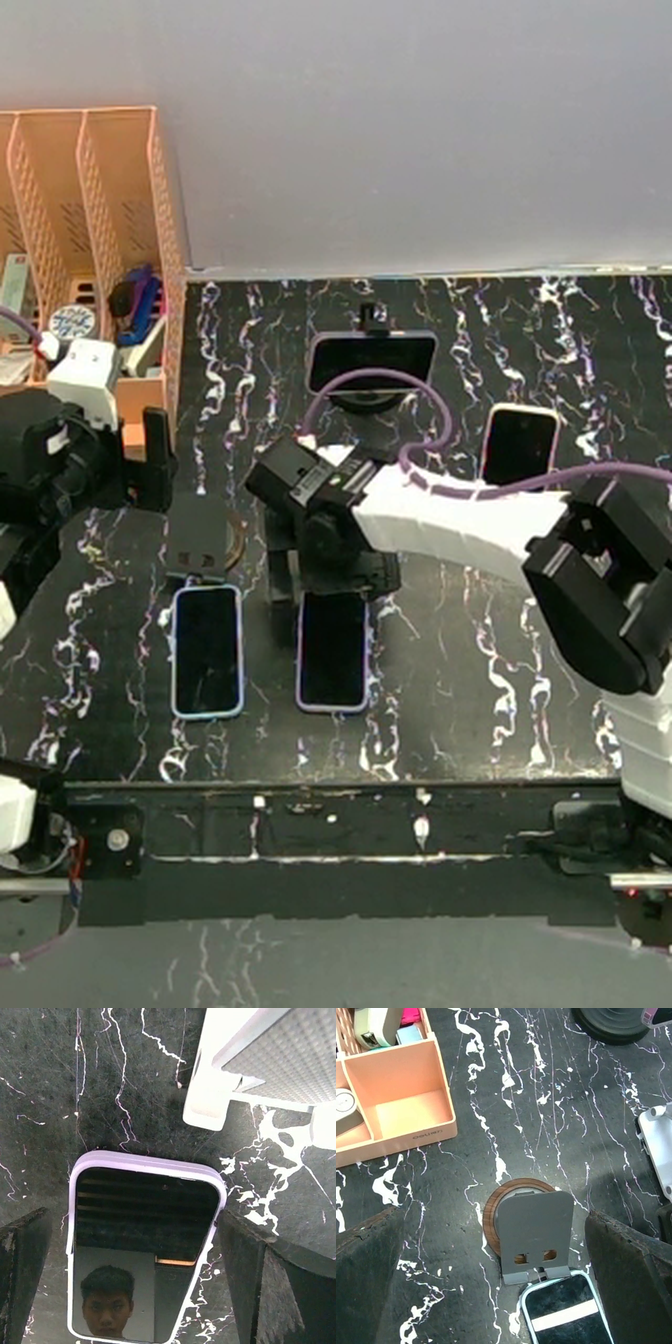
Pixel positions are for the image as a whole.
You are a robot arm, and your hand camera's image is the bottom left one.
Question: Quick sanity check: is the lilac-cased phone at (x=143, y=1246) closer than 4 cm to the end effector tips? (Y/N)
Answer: Y

